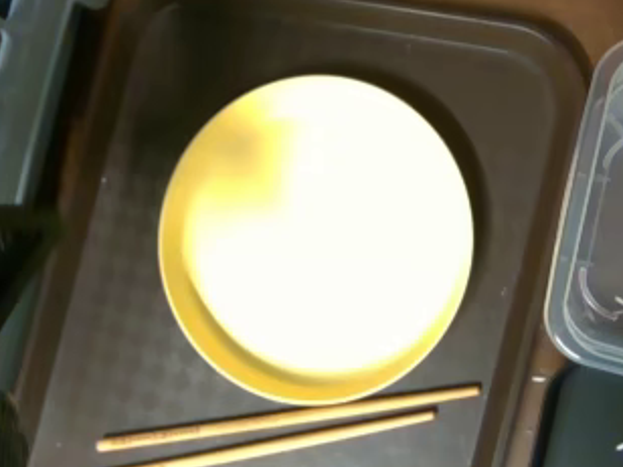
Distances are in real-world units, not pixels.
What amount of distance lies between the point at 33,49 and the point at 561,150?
31.9 cm

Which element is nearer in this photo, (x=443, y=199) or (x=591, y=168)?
(x=591, y=168)

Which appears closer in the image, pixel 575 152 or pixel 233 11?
pixel 575 152

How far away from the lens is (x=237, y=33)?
419mm

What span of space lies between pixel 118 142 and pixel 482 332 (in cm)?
26.3

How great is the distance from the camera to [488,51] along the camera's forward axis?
14.52 inches

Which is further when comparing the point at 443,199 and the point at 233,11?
the point at 233,11

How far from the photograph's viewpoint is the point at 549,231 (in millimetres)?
352

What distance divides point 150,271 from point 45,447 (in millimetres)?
137

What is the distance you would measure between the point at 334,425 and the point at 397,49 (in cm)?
22.4

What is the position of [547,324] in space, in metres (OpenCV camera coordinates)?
(0.124, 0.048, 0.341)

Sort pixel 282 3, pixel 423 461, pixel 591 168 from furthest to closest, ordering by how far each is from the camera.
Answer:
1. pixel 282 3
2. pixel 423 461
3. pixel 591 168

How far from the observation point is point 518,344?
0.353 metres

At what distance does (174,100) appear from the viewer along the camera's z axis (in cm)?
43.0

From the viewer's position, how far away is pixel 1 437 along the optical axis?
0.087 m

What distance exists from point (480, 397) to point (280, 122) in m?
0.198

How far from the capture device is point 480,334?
1.182 feet

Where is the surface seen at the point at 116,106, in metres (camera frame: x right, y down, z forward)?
(-0.130, -0.086, 0.442)

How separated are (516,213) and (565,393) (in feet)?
0.326

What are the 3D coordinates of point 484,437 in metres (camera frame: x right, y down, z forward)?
(0.094, 0.111, 0.355)

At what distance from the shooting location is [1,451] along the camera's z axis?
0.088m

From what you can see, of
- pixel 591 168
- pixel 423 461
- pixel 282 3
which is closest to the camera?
pixel 591 168

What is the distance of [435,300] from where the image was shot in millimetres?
368
